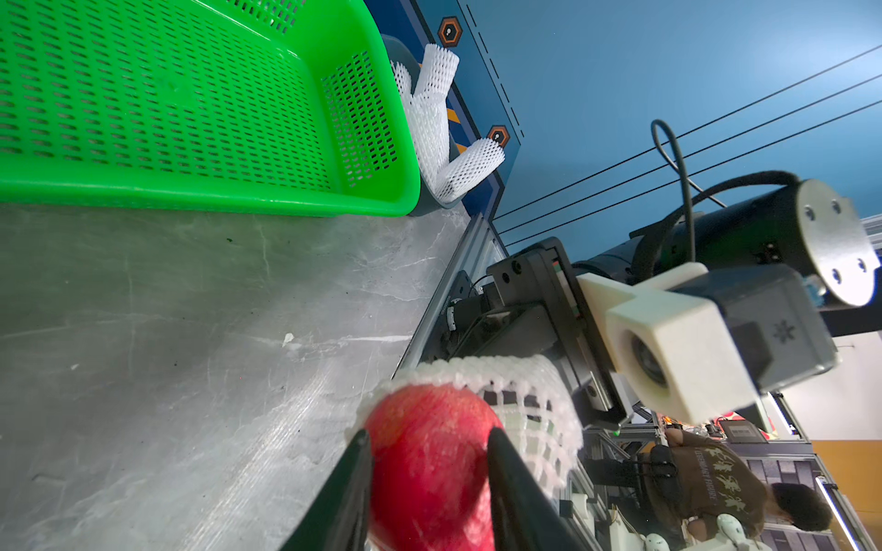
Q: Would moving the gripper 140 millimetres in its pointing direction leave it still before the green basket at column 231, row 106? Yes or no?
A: yes
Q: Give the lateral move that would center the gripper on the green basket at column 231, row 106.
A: 187 millimetres left
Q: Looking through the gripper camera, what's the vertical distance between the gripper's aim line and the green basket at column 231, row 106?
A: 86 millimetres up
